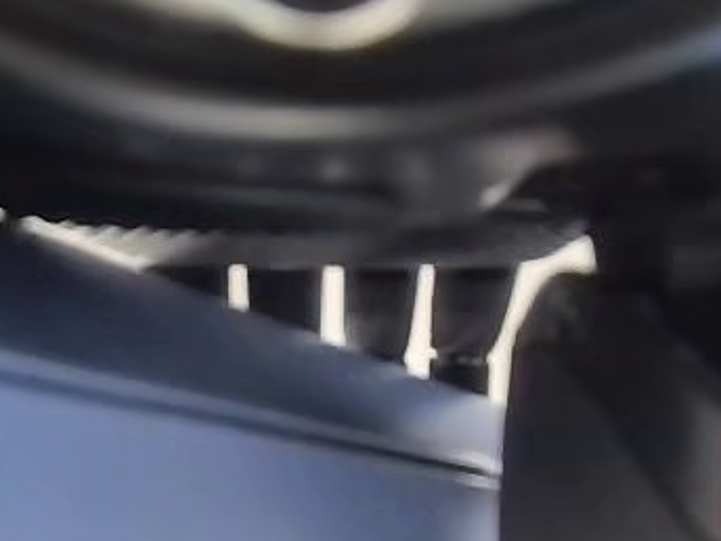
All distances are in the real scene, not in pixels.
What's the distance between point [535, 447] and point [181, 227]? Round it. Answer: roughly 4cm
What's the distance to point [392, 30] from the camera position? Round it. Answer: roughly 5cm
Taking 9cm as the threshold, is point [548, 323] beyond it from the camera? Return a boolean. Answer: false
Point [114, 265] is how far from the camera? Round it. Answer: roughly 7cm
How far is it from point [392, 30] over to point [204, 518]? Round it. Answer: roughly 5cm
Estimate the camera's range to point [290, 233]. Round it. Answer: roughly 7cm
